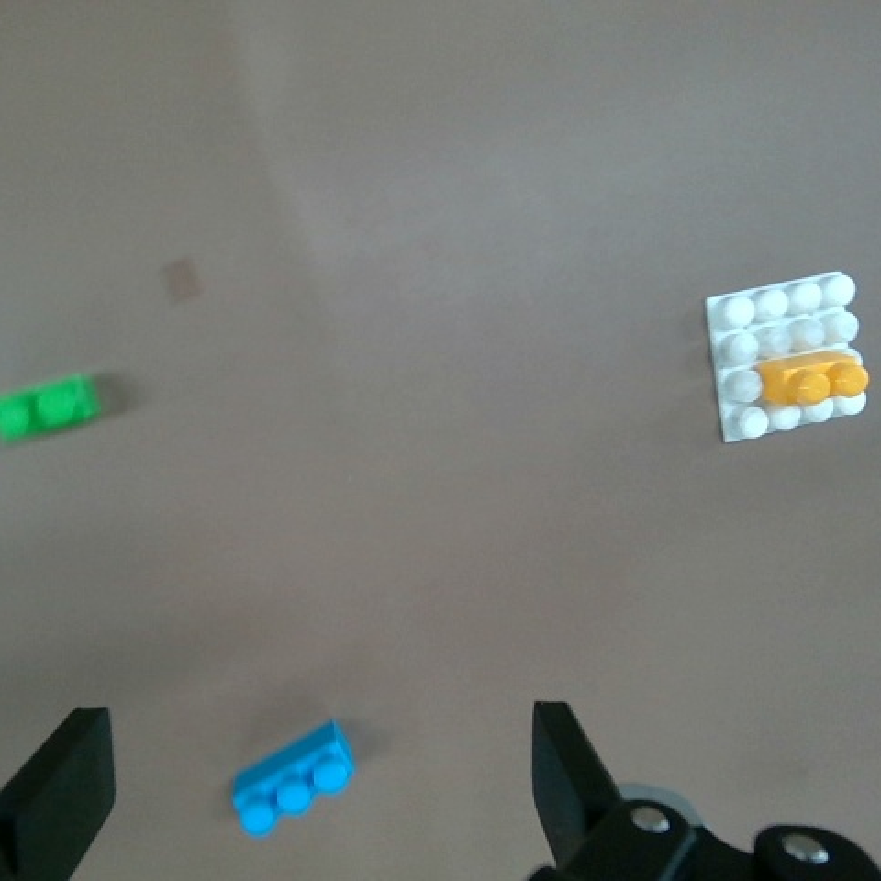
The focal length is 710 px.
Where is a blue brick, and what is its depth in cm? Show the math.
Pixel: (294, 780)
Edge pixels: (236, 814), (351, 745)
Size in pixels = √((351 − 236)² + (814 − 745)²) = 134 px
Real size ≈ 10.3 cm
Distance = focal length × real size ÷ size in pixels = 710 × 10.3 ÷ 134 = 54.6 cm
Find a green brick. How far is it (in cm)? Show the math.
Pixel: (39, 408)
Edge pixels: (37, 386), (50, 432)
Size in pixels = √((50 − 37)² + (432 − 386)²) = 48 px
Real size ≈ 3.3 cm
Distance = focal length × real size ÷ size in pixels = 710 × 3.3 ÷ 48 = 48.8 cm
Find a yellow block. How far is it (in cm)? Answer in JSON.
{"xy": [812, 382], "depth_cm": 55.9}
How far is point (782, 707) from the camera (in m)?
0.66
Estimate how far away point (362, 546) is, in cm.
58.6
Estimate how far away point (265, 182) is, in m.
0.54
